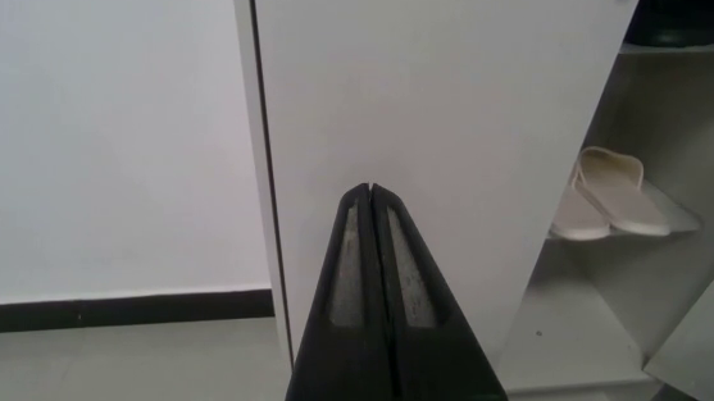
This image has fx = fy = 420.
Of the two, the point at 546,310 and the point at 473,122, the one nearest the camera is the point at 473,122.
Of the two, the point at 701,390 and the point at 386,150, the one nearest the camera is the point at 386,150.
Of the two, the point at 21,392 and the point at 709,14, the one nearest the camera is the point at 709,14.
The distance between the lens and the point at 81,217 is 0.729 metres.
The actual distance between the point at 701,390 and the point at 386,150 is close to 0.618 metres.
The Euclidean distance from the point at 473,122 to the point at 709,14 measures 0.258 metres.
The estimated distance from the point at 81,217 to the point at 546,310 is 0.852 metres.
